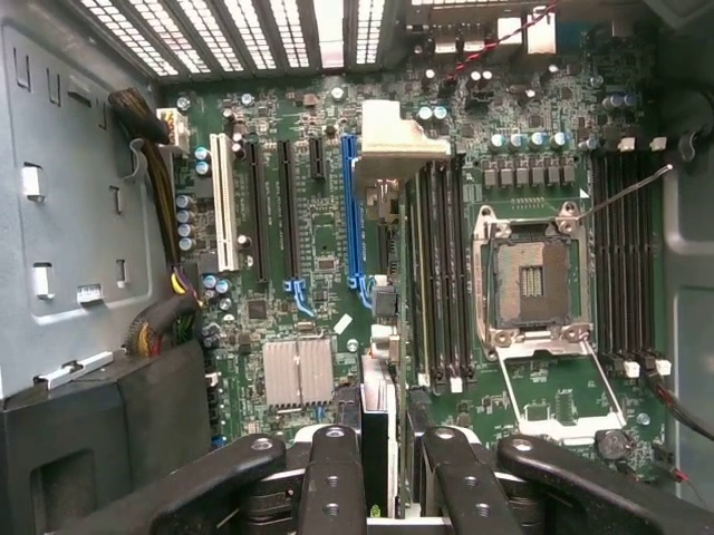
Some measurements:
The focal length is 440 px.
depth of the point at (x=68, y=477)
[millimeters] 162
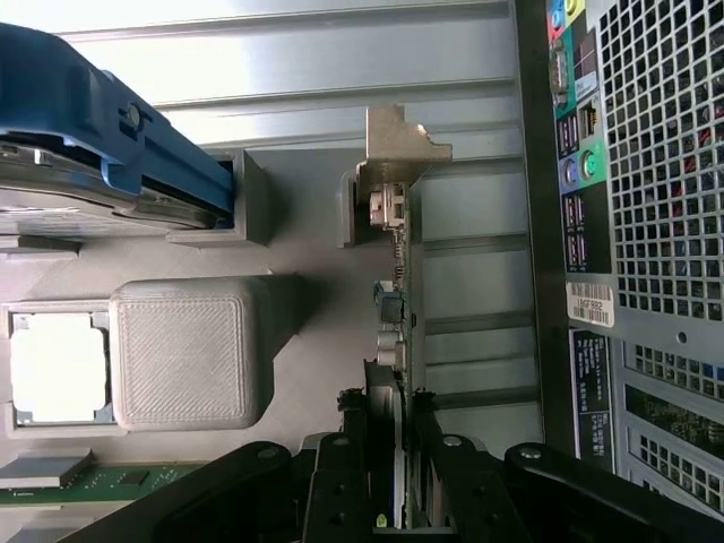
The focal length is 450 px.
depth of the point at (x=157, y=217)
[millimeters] 145
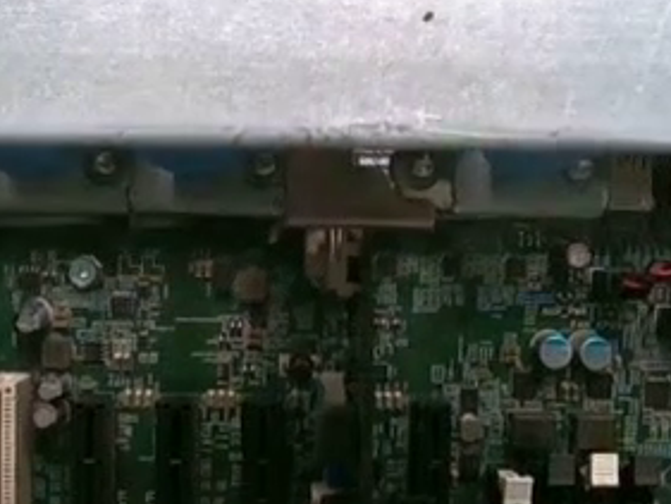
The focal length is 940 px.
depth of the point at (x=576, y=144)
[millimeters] 81
